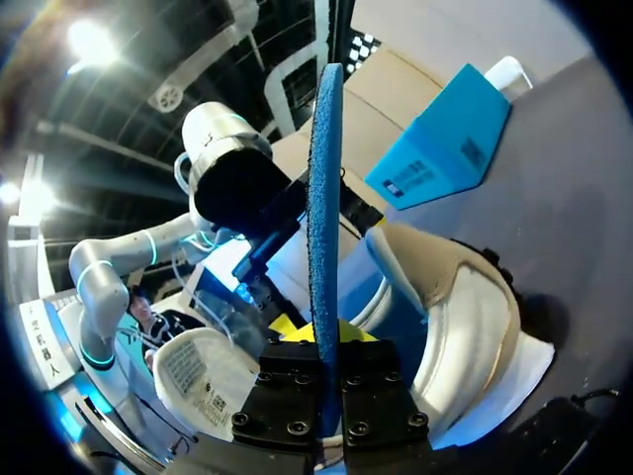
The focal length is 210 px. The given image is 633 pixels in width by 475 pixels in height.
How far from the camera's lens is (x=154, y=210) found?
3673 mm

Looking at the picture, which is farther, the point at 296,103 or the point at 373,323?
the point at 296,103

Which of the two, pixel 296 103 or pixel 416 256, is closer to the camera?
pixel 416 256

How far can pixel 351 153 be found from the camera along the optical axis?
2.161m

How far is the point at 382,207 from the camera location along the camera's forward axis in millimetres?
2109

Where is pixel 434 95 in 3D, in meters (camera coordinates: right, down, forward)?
(1.234, -1.754, 1.779)

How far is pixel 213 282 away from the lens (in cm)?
211.5

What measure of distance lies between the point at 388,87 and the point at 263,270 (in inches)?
104.07

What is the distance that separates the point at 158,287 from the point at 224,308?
14.136ft

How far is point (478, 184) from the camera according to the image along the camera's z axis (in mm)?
258

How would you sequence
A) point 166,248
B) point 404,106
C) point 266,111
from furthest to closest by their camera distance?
1. point 266,111
2. point 404,106
3. point 166,248

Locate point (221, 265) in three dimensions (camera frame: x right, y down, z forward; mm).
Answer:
(-988, 201, 1690)

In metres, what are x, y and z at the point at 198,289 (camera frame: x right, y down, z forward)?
(-1.616, 0.562, 2.135)

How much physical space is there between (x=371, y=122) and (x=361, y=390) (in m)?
2.533

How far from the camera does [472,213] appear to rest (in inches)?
9.32

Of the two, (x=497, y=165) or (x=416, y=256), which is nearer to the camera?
(x=416, y=256)

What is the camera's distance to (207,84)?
2.639 meters

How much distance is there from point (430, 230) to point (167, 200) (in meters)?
5.586

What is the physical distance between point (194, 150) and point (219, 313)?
2431 mm

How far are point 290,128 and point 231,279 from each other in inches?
178.26

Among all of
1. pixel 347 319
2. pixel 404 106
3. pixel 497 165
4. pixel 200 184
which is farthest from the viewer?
pixel 404 106

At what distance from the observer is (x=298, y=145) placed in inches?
80.41

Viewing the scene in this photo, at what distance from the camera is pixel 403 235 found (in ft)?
0.283
